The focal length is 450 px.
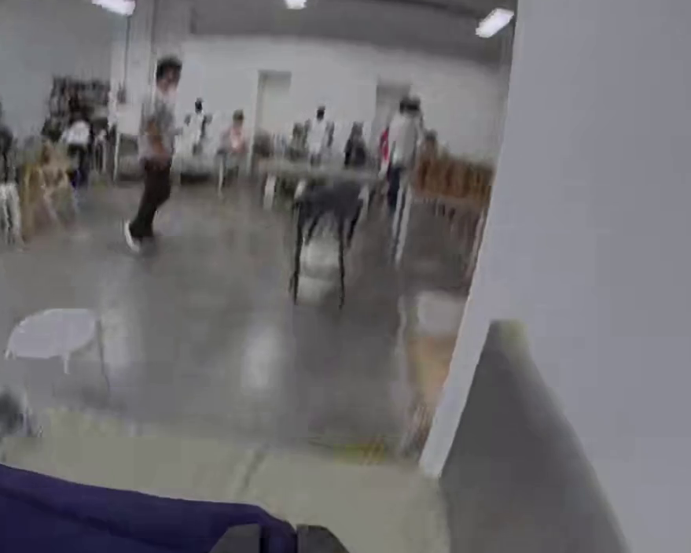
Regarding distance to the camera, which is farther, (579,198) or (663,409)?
(579,198)

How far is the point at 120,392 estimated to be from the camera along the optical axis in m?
1.860

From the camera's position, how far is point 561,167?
698 millimetres

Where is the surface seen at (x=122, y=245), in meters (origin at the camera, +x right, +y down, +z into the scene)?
(-2.071, -0.341, 3.837)

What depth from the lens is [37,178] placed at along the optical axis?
13.222ft

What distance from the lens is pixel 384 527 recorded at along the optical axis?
785 mm

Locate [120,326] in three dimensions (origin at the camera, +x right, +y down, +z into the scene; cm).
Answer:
(-134.6, 27.5, 244.1)

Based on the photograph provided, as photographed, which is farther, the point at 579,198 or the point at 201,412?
the point at 201,412

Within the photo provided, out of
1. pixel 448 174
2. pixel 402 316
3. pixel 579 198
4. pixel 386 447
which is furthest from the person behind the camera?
pixel 448 174

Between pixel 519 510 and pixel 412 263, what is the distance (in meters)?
3.953

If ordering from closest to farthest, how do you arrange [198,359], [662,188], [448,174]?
[662,188]
[198,359]
[448,174]

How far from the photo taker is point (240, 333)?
2.593m

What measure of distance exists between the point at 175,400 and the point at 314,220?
1.456 meters

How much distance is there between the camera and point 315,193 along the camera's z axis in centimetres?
287.3

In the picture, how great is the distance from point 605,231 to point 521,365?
0.864 feet

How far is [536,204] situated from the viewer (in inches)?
31.09

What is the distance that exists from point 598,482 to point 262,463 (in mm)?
703

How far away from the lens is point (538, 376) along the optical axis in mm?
643

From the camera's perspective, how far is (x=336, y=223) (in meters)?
2.940

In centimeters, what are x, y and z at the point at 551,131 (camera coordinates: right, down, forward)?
(37.9, -27.0, 75.1)

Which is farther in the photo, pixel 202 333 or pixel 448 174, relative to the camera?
pixel 448 174

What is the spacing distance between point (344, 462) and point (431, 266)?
11.817ft

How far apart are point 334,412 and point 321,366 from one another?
412 millimetres
